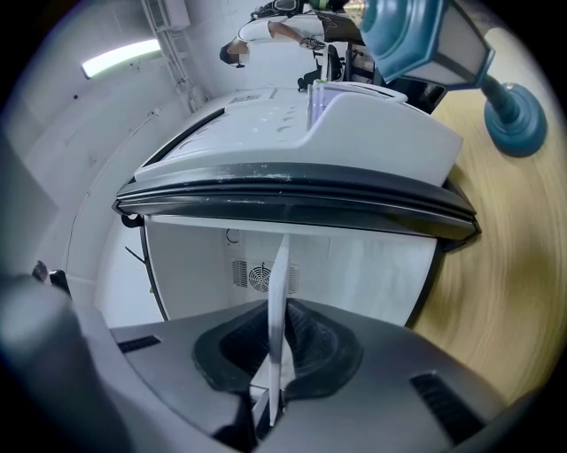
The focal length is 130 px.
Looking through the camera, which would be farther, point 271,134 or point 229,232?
point 229,232

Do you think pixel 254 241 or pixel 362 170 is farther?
pixel 254 241

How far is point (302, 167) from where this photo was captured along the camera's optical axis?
8.1cm

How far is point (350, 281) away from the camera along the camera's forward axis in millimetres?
315

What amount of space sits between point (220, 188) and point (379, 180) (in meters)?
0.108

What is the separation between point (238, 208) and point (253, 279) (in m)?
0.326

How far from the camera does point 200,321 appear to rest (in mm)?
59

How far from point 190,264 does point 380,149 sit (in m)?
0.346

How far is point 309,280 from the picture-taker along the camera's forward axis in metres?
0.354

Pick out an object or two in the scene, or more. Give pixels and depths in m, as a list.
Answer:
- thin white bar [278,310]: 0.083 m

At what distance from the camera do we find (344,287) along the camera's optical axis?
331mm

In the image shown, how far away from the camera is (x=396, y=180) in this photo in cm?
7.3

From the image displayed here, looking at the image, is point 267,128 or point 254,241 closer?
point 267,128

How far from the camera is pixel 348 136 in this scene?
7.0cm

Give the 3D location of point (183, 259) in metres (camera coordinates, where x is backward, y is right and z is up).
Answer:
(-0.232, -0.202, -0.059)

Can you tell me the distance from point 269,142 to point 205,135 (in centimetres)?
15.0

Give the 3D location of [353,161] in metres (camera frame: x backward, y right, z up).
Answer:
(-0.080, 0.047, 0.047)

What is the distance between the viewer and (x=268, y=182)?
0.082m
